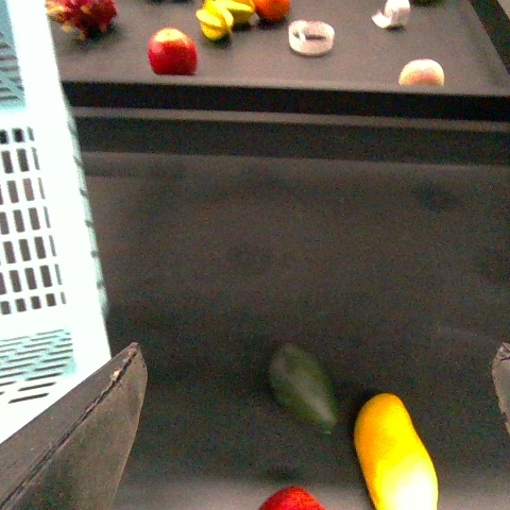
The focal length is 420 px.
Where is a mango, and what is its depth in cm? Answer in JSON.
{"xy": [395, 456], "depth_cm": 37.6}
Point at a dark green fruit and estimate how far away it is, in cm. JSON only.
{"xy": [305, 386], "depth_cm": 42.2}
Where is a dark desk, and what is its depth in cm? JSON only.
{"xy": [361, 244], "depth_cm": 58.0}
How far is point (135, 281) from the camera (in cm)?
54.2
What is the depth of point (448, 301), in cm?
52.5
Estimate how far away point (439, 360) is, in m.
0.475
